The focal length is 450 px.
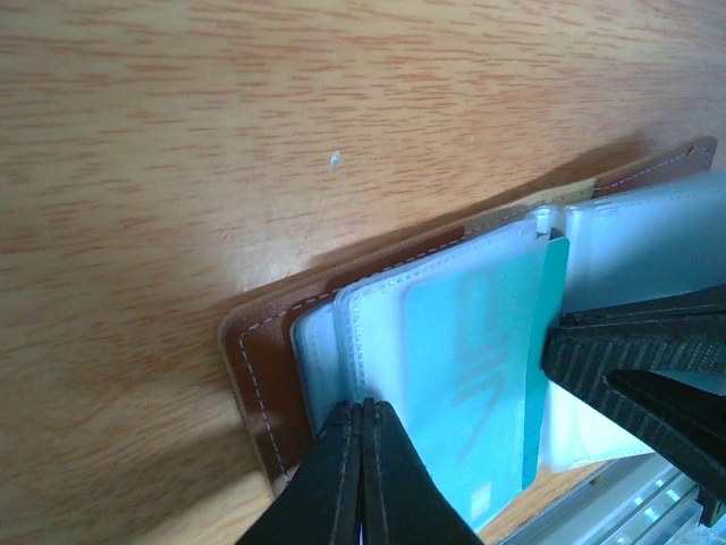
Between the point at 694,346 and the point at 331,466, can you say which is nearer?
the point at 331,466

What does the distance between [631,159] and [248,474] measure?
138 millimetres

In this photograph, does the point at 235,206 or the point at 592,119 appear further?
the point at 592,119

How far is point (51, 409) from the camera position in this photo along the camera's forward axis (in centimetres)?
6.8

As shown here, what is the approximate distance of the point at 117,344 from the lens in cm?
7.1

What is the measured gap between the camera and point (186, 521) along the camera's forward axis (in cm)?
8.7

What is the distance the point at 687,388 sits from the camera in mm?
123

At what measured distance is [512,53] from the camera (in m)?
0.098

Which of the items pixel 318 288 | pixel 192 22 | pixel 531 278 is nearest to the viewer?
pixel 192 22

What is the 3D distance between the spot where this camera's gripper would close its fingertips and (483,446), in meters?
0.043

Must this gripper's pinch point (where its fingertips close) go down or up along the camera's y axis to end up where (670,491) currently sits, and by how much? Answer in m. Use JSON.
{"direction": "down", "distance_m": 0.097}

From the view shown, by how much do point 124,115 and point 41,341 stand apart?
3.5 cm

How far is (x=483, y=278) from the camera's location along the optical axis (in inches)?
3.96

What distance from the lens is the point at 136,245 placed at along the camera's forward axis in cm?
6.8

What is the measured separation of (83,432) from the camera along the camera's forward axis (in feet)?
0.235

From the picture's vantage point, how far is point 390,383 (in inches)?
3.70

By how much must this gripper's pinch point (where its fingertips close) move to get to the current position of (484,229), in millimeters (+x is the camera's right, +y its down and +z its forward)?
(29, -43, 9)

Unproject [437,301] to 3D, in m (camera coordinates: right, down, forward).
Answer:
(0.017, 0.007, 0.095)

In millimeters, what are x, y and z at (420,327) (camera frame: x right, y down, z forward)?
(13, 12, 94)

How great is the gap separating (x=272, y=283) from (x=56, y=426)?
1.61 inches

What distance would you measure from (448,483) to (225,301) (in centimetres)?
7.9

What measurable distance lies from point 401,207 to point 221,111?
0.040m

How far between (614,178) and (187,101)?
111mm

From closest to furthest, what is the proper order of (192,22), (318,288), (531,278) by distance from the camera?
(192,22), (318,288), (531,278)

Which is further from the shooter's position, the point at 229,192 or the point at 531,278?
the point at 531,278

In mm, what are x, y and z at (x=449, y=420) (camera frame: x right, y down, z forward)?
(22, 37, 108)

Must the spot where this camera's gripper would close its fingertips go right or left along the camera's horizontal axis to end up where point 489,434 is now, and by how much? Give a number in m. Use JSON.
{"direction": "right", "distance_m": 0.034}
